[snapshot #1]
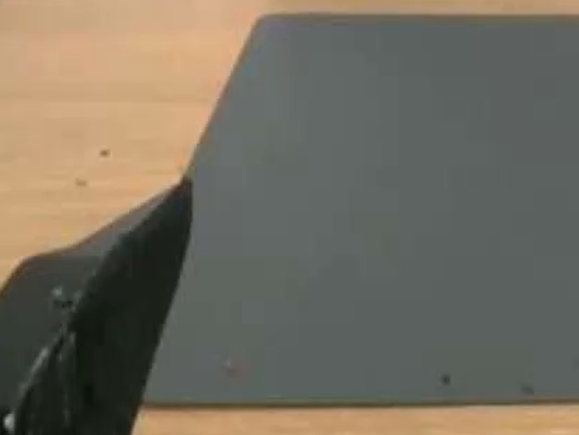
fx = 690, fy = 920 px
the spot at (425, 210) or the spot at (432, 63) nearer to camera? The spot at (425, 210)
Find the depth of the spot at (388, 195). 336 millimeters
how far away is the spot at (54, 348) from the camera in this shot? 88 millimeters
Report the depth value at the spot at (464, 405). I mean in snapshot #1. 228 millimeters
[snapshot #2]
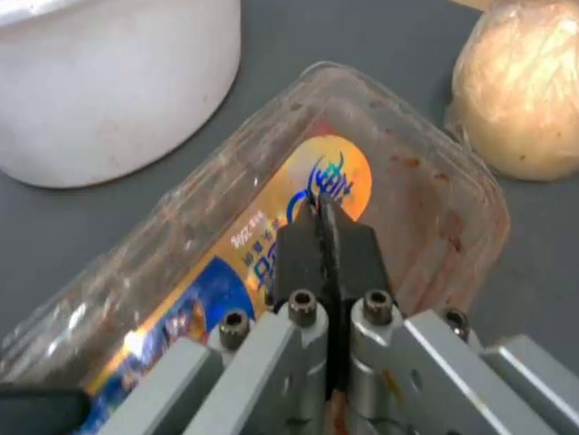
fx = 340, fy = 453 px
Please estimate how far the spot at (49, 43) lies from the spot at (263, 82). 132 millimeters
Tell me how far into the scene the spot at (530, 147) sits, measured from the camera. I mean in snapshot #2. 168 millimeters
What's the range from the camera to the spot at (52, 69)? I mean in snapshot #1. 518 millimeters
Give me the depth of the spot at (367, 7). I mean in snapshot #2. 283 millimeters
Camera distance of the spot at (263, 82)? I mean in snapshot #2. 243 millimeters
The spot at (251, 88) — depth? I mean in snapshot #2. 241 millimeters
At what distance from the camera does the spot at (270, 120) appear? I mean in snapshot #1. 416 millimeters
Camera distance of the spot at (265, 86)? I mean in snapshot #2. 241 millimeters
